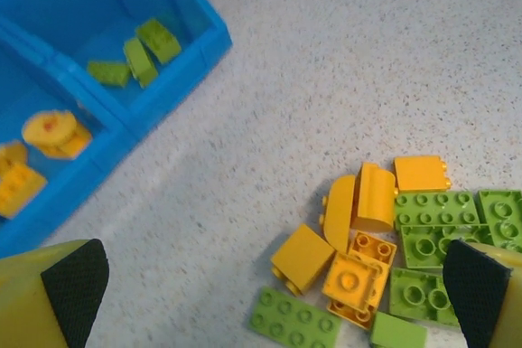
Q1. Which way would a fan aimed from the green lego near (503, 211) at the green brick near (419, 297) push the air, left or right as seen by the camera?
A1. left

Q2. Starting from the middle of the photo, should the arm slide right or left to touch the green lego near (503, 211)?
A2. right

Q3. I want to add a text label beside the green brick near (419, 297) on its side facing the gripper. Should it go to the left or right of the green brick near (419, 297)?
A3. left

